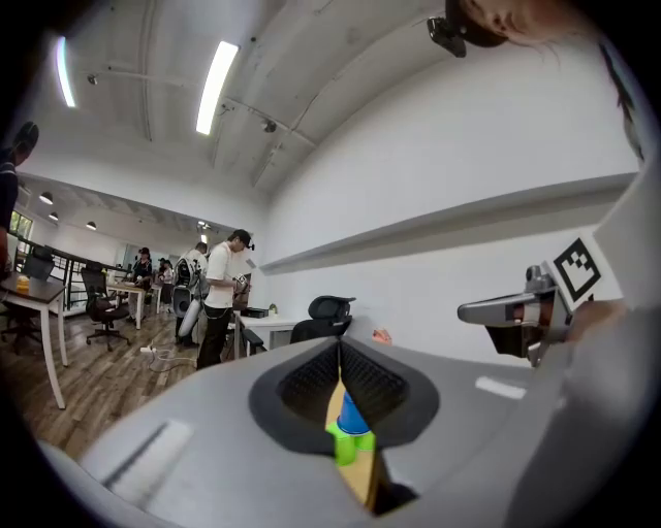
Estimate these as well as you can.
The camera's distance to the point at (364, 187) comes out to 108 cm.
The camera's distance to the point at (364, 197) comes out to 106 cm.
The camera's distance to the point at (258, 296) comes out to 264 cm.
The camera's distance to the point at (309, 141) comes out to 178 cm.
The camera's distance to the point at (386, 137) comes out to 98 cm.
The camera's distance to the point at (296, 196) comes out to 199 cm.
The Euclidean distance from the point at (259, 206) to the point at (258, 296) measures 179 cm.
